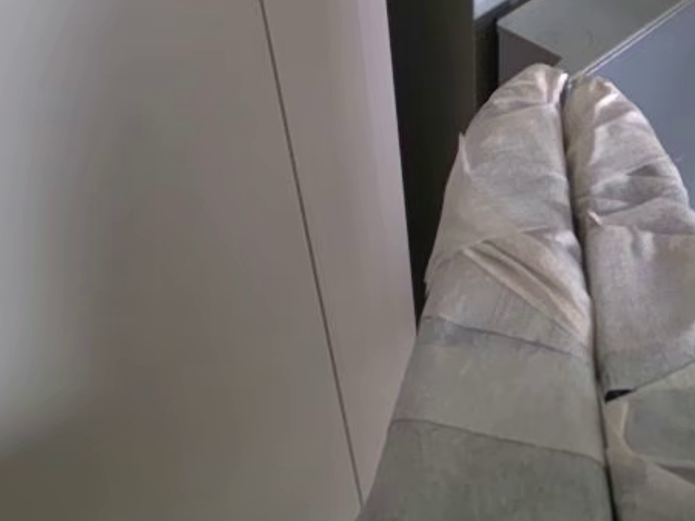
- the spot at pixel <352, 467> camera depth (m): 0.74
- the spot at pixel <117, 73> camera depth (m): 0.40
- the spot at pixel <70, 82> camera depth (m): 0.39
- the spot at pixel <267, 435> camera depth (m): 0.63
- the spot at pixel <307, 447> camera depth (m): 0.68
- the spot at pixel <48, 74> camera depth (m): 0.38
